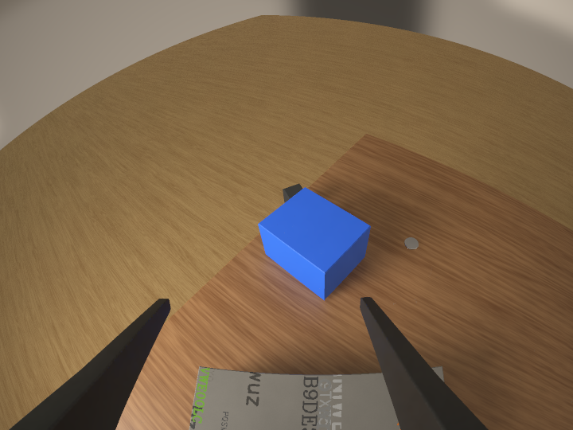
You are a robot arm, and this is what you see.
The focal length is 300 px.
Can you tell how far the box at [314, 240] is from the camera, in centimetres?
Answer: 28.6 centimetres.
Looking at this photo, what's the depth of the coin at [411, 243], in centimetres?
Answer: 33.6 centimetres.
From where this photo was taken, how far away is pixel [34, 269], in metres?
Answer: 1.183 metres.
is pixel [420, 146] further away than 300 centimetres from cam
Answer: No.
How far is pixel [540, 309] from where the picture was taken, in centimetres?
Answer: 24.9 centimetres.
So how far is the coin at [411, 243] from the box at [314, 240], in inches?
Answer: 5.3 inches.
